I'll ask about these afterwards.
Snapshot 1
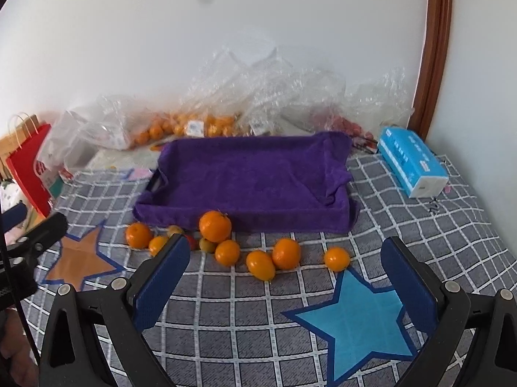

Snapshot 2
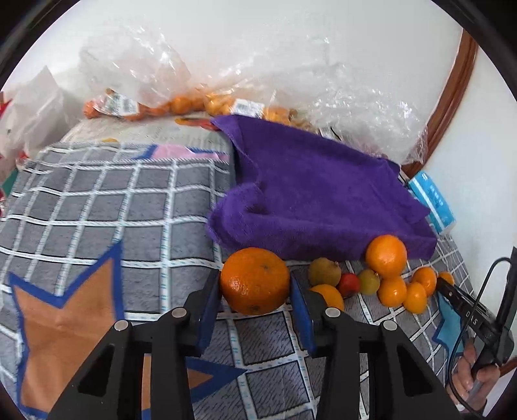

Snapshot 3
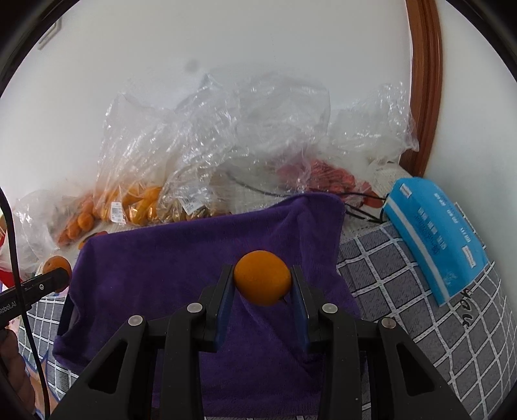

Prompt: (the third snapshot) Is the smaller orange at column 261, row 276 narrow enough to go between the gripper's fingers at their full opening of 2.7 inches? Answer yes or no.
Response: Yes

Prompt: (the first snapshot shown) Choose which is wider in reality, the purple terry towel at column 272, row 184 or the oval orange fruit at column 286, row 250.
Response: The purple terry towel

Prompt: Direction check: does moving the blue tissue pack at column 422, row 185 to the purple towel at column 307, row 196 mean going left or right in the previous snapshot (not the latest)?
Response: Left

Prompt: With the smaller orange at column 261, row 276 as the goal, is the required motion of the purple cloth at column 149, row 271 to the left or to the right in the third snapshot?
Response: Right

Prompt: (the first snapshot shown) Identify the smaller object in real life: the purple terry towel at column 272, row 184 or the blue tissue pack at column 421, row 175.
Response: The blue tissue pack

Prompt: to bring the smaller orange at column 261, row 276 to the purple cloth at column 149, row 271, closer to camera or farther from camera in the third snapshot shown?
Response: Farther

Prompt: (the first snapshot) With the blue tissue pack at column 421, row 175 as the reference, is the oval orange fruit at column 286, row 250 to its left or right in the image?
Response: Left

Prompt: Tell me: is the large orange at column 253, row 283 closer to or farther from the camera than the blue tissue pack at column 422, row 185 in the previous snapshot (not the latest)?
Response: Closer

